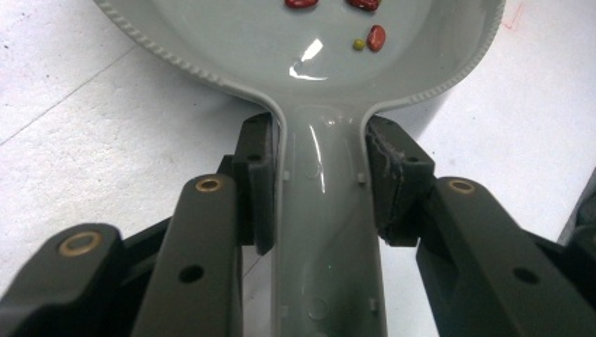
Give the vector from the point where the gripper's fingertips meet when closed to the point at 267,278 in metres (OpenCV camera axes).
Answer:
(-0.016, 0.046, 0.007)

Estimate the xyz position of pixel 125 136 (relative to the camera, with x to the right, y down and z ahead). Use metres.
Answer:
(-0.065, -0.012, 0.114)

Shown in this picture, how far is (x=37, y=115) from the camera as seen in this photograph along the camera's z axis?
0.11 metres

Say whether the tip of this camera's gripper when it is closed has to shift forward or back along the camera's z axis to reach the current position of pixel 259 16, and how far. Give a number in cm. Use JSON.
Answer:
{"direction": "forward", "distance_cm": 1.8}

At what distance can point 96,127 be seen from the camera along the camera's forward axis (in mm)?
113

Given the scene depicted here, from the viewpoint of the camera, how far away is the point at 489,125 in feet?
0.50

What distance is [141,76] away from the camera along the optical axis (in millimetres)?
120

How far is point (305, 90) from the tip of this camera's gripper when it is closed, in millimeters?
31

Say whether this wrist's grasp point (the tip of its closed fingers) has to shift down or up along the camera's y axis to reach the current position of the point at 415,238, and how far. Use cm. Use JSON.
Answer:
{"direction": "down", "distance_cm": 2.4}

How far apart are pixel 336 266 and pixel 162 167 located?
0.07 meters

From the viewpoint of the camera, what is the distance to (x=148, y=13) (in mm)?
104

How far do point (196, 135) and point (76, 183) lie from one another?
1.75 inches

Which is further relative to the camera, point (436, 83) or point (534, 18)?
point (534, 18)

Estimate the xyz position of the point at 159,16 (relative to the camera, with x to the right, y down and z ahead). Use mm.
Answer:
(-50, -56, 110)

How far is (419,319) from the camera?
0.13 metres

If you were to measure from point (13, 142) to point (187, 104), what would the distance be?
6.0 centimetres

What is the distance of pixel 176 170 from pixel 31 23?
3.05 inches

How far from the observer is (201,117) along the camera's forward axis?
12.2 cm

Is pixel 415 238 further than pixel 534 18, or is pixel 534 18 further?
pixel 534 18

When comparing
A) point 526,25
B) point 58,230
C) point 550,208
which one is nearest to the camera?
point 58,230

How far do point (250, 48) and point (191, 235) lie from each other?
0.09 metres

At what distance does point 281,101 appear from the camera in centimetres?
10.1

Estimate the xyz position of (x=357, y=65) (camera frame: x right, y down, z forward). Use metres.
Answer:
(0.026, -0.045, 0.134)

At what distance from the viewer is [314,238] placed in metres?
0.09

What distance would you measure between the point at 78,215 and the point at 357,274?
0.10m

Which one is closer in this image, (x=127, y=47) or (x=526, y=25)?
(x=127, y=47)

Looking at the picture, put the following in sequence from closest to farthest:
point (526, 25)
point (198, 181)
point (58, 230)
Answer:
point (198, 181), point (58, 230), point (526, 25)
